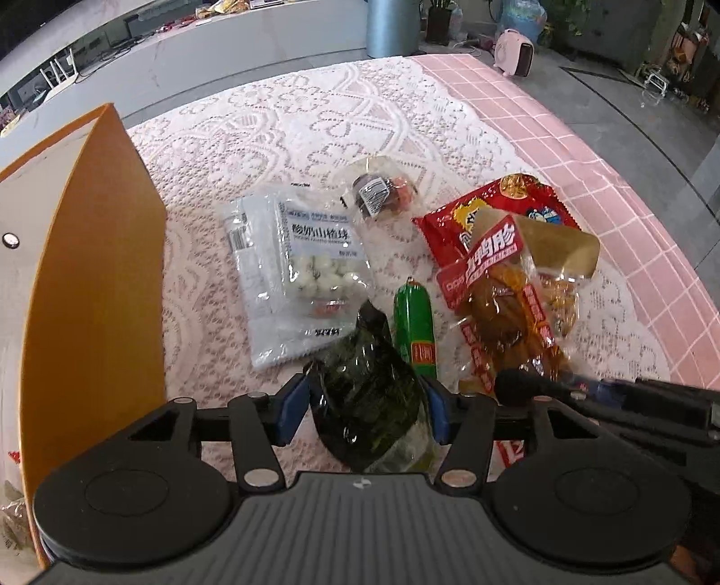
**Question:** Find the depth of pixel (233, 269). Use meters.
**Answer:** Depth: 0.226m.

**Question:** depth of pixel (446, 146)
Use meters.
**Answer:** 0.294m.

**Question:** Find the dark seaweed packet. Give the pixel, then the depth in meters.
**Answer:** (369, 392), 0.147m

